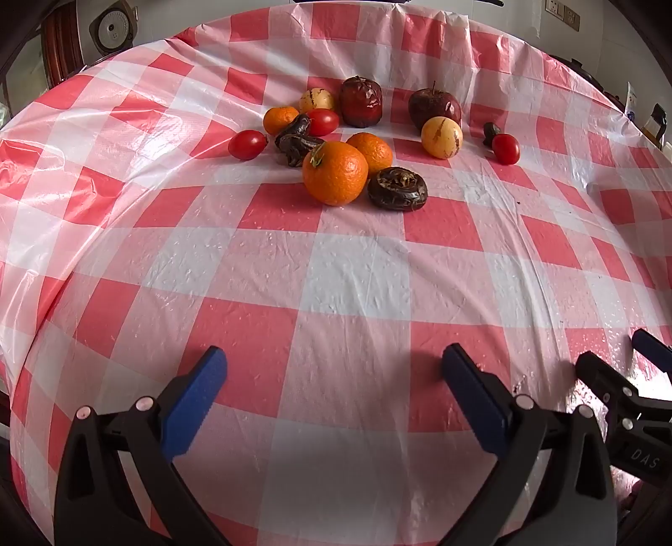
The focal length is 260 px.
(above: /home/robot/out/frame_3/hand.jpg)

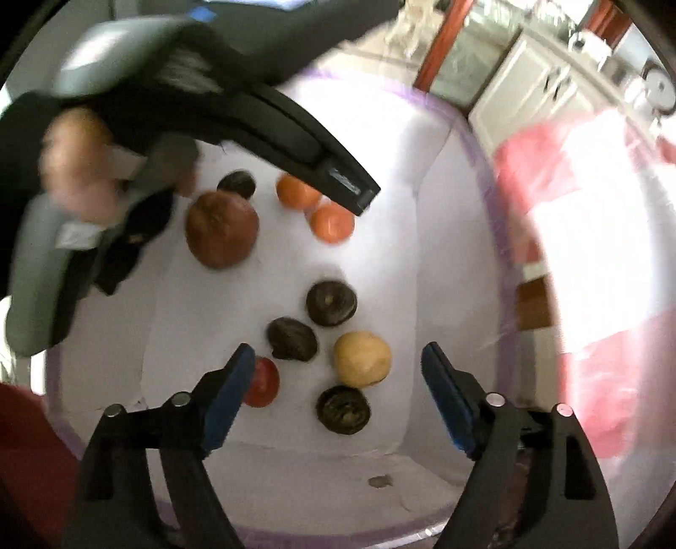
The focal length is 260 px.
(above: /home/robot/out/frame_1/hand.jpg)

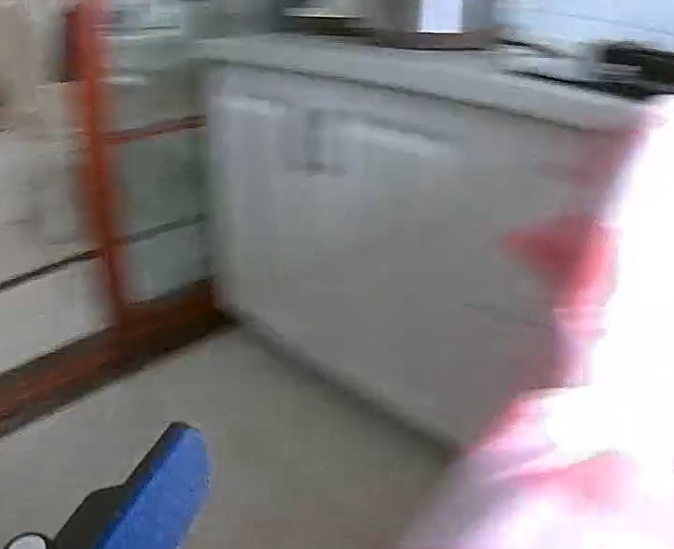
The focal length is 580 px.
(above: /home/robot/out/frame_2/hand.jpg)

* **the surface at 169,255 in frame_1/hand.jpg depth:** 8 inches
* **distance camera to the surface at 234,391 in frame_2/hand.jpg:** 54 inches
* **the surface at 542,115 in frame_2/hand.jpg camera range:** 27 inches
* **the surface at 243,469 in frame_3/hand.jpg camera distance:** 3 inches
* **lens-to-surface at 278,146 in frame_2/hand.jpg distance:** 45 inches
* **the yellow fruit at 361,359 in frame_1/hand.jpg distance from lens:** 7 inches
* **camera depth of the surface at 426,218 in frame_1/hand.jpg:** 9 inches
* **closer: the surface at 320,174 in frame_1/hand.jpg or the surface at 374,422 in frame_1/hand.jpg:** the surface at 320,174 in frame_1/hand.jpg
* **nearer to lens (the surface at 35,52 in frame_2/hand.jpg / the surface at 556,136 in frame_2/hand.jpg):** the surface at 556,136 in frame_2/hand.jpg
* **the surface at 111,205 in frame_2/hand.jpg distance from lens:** 54 inches
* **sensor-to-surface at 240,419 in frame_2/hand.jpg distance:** 51 inches
